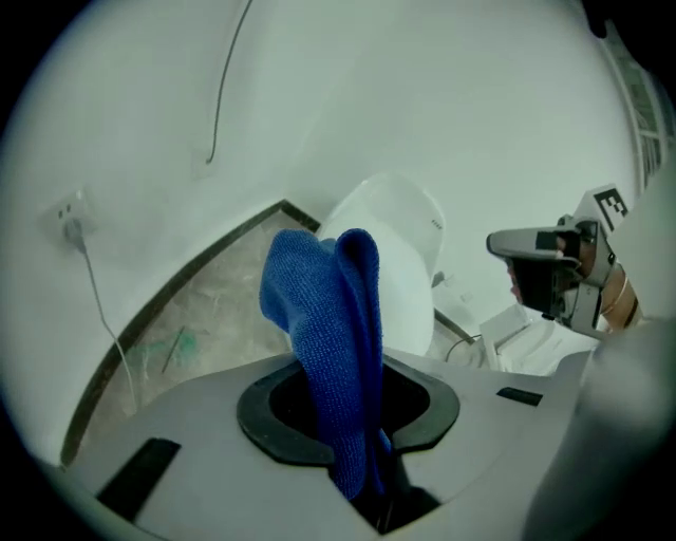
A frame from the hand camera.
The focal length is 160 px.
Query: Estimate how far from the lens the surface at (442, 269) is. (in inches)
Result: about 40.0 inches
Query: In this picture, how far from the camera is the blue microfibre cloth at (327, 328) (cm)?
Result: about 7.9 centimetres
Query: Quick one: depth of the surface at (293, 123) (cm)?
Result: about 50.0 centimetres
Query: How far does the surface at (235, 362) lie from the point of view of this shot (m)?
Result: about 0.431 metres
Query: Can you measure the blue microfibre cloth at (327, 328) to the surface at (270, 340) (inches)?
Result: about 23.1 inches
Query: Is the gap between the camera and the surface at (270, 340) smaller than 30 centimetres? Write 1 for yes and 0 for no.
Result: 0
